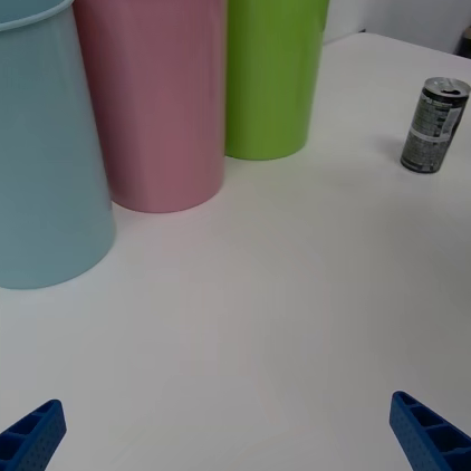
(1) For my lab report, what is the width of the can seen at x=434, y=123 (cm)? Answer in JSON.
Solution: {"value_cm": 5.1}
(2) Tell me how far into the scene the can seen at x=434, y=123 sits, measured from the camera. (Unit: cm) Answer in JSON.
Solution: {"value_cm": 50.1}
